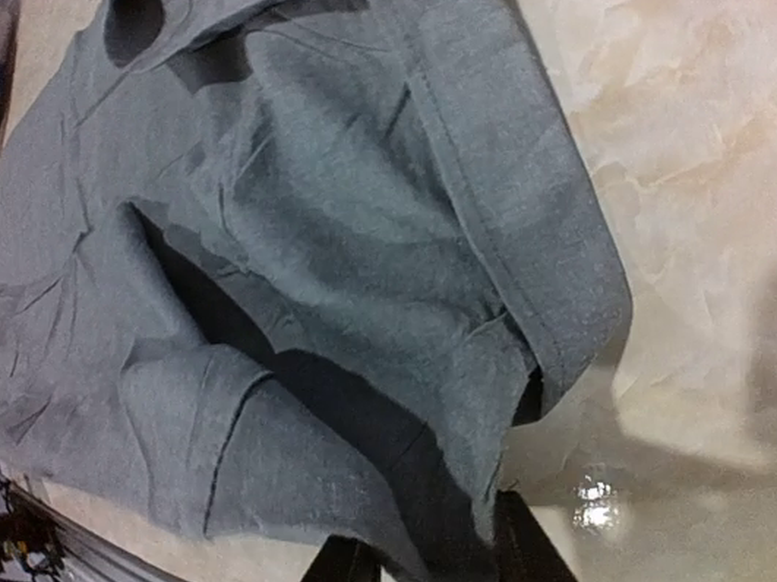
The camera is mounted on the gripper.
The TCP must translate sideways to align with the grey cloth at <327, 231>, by 1.5 inches to the left.
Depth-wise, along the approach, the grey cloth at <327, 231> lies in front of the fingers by 4.2 inches.
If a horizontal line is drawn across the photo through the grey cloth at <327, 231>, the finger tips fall below it.
